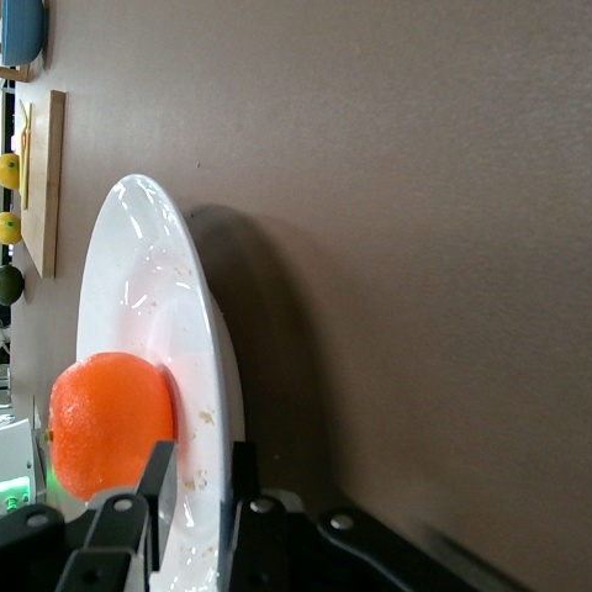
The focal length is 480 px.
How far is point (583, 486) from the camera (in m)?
0.09
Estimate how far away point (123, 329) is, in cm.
28.4
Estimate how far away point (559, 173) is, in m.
0.09
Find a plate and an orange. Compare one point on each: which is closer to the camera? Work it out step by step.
Plate: at (149, 307), depth ≈ 26.0 cm
Orange: at (111, 406), depth ≈ 21.8 cm
Compare the depths: 21.8 < 26.0
Closer to the camera: orange
